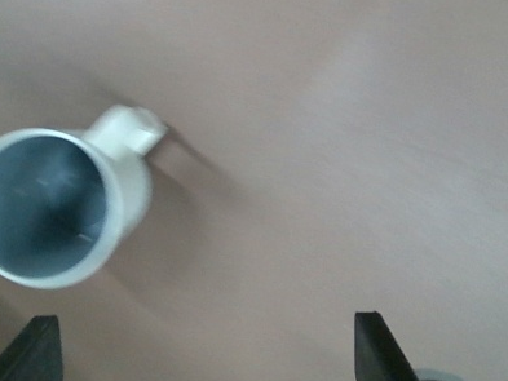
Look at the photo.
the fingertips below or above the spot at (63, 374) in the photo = above
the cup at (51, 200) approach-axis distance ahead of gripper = 0.17 meters
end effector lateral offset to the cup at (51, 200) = 0.12 meters to the left
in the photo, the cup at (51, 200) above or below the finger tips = above
